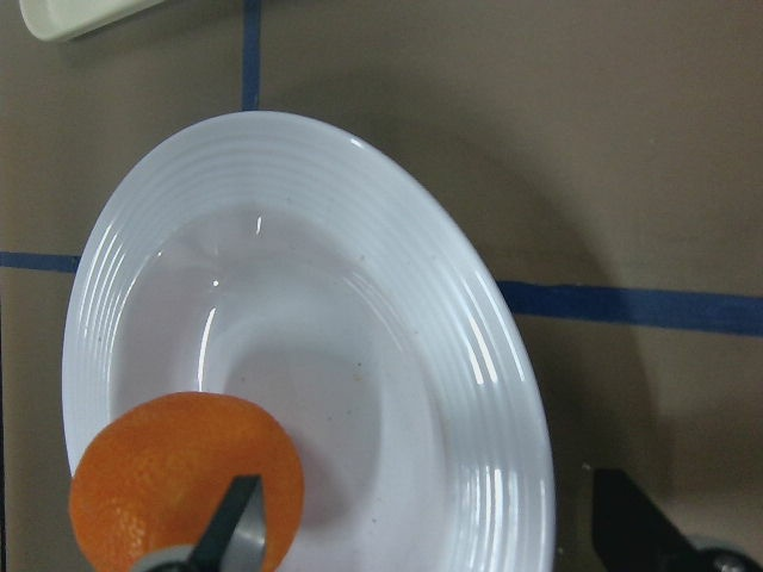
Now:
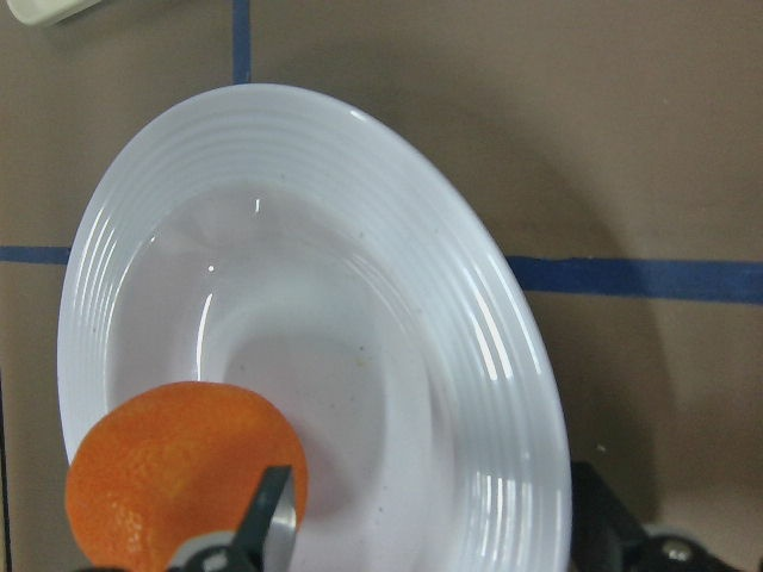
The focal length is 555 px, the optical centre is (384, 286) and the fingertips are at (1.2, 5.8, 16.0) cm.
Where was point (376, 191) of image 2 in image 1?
[375, 217]
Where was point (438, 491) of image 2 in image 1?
[431, 502]
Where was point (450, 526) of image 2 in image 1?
[440, 536]
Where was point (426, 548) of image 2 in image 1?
[417, 560]
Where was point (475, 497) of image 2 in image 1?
[465, 507]
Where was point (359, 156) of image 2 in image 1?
[360, 183]
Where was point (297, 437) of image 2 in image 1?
[295, 449]
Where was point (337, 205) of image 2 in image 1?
[339, 228]
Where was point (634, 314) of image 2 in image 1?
[619, 339]
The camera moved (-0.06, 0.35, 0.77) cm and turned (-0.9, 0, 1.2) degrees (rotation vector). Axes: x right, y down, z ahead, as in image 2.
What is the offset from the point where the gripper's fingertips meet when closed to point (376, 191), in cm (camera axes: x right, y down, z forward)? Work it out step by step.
In image 1: (375, 217)
Lens distortion: small
With the camera's turn undone = (375, 217) rotated by (0.9, 0, -1.2) degrees = (373, 208)
Shift in y = 208 - 191 = 17 px
Pixels from centre = 208 - 286 = -78 px
Depth = (focal length × move down - pixels from centre × move ahead) / shift = (555 × 0.35 - (-78) × 0.77) / 17 = (194.25 - (-60.06)) / 17 = 254.31 / 17 = 15.0 cm
Right of the camera = (x - centre x) × depth / focal length = (376 - 384) × 15.0 / 555 = -0.2 cm
Down from the camera = (y - centre y) × depth / focal length = (191 - 286) × 15.0 / 555 = -2.6 cm
From the fingertips = (right, down, depth) - fingertips = (-0.2, -2.6, 15.0) - (1.2, 5.8, 16.0) = (-1.4, -8.4, -1.0) cm
Between the fingers? no
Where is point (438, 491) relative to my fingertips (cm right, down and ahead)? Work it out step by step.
In image 1: (431, 502)
Lens distortion: small
With the camera's turn undone = (431, 502) rotated by (0.9, 0, -1.2) degrees = (435, 491)
Shift in x = 435 - 438 = -3 px, too small to triangulate
Depth ≈ 16.5 cm
Right of the camera = (x - centre x) × depth / focal length = (438 - 384) × 16.5 / 555 = 1.6 cm
Down from the camera = (y - centre y) × depth / focal length = (491 - 286) × 16.5 / 555 = 6.1 cm
From the fingertips = (right, down, depth) - fingertips = (1.6, 6.1, 16.5) - (1.2, 5.8, 16.0) = (0.4, 0.3, 0.5) cm
Between the fingers? yes
